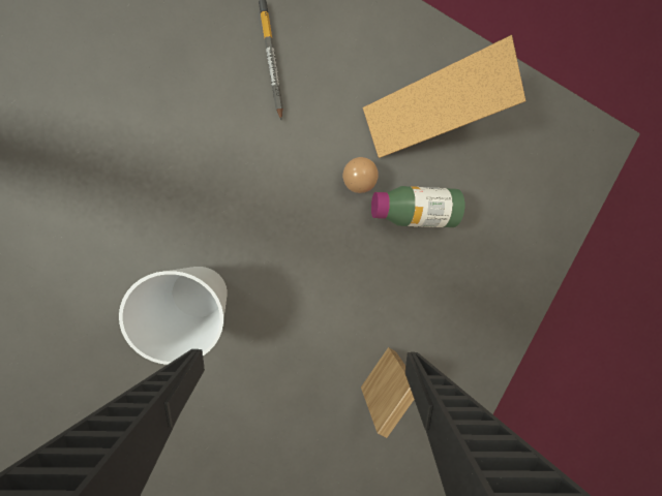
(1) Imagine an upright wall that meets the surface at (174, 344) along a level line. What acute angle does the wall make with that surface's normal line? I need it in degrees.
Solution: 80°
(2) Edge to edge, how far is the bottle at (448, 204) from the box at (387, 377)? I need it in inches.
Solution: 6 inches
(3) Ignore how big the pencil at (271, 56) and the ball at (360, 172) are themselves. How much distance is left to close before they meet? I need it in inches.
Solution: 3 inches
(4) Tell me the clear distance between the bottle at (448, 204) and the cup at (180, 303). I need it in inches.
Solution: 7 inches
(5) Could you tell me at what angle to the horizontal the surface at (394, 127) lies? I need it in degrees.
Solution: 33°
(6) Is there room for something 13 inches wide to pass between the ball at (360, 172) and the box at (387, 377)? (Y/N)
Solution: N
